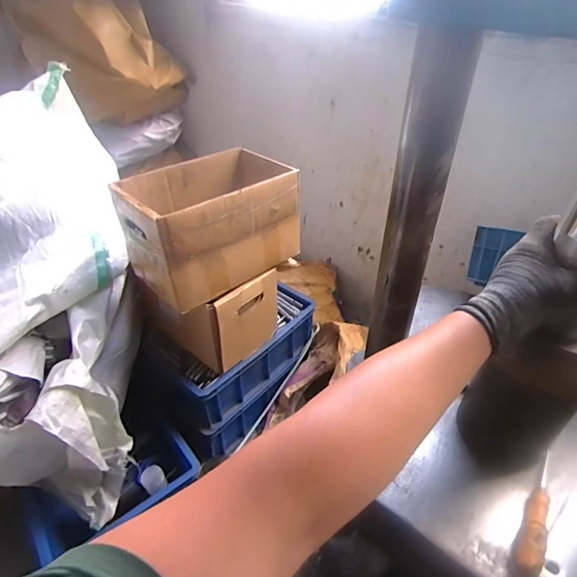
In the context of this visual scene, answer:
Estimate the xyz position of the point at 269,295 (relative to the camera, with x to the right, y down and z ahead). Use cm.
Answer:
(-3.7, 1.4, 88.0)

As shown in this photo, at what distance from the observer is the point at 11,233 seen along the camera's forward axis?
77.6 cm

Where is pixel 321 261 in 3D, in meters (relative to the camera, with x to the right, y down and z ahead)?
(0.127, -0.104, 1.419)

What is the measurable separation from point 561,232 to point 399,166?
18.8 cm

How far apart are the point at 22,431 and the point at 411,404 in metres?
0.635

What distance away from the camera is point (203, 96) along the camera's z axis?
1436 mm

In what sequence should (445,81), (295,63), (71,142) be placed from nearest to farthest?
(445,81), (71,142), (295,63)

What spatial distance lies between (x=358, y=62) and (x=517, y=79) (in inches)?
15.16

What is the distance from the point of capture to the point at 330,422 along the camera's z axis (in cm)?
26.8

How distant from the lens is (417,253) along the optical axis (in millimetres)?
488

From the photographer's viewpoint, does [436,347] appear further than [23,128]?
No

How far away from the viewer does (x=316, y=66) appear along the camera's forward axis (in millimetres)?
1091

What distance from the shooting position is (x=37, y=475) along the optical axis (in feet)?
2.570

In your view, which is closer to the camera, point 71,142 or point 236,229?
point 236,229

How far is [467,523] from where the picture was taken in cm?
48.9

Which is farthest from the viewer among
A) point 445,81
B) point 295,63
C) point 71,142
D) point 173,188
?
point 295,63

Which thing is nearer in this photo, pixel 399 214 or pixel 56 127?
pixel 399 214

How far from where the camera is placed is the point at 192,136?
60.65 inches

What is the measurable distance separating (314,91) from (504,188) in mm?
617

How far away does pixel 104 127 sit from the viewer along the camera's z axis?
1.300 m

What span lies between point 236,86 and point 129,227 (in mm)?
873

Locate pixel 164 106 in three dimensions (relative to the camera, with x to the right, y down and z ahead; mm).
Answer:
(-433, -652, 1403)

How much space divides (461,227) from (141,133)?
3.614 feet
